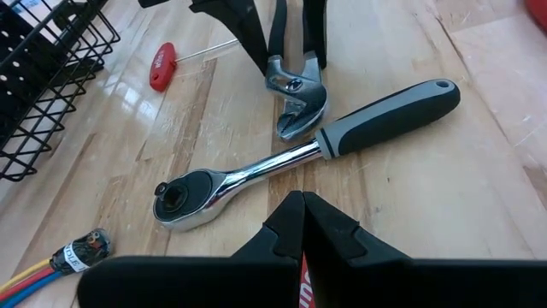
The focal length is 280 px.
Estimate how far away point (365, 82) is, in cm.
20.0
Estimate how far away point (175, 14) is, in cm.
40.3
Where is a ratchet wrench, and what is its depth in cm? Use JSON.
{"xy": [192, 198], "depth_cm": 17.2}
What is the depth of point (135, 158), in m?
0.248
